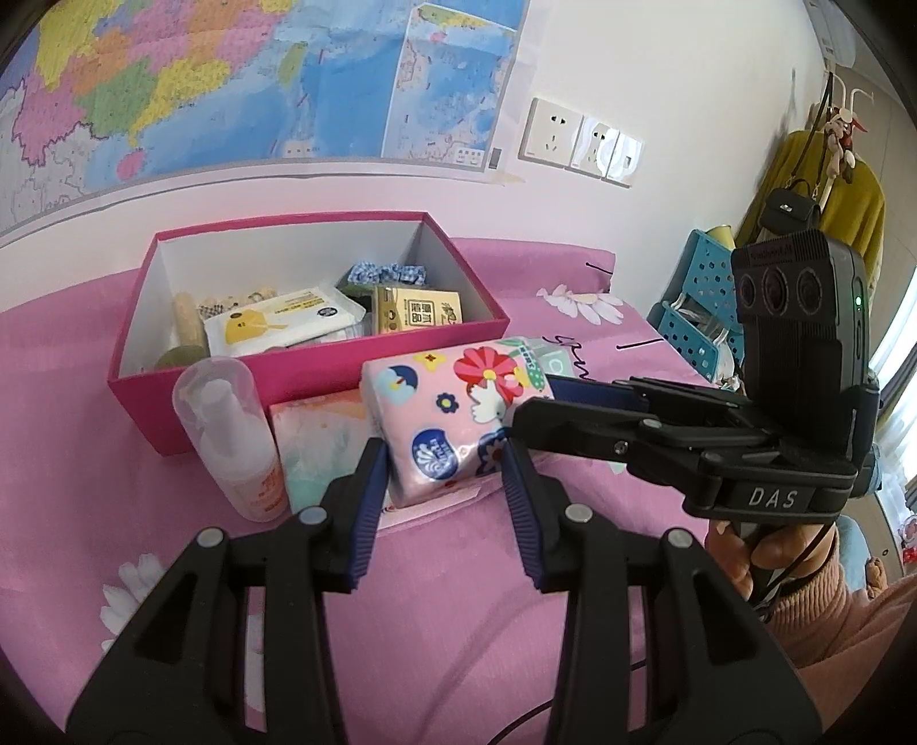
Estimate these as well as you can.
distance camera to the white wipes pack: 249 millimetres
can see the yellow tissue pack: true
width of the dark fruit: no dark fruit in view
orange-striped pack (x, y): no orange-striped pack in view
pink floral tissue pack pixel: [458, 413]
